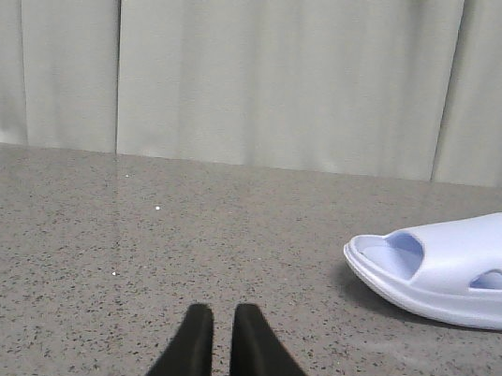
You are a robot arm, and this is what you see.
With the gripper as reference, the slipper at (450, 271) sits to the right.
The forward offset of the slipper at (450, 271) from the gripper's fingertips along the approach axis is 6 inches.
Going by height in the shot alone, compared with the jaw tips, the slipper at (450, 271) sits higher.
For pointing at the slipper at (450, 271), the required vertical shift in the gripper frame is down.
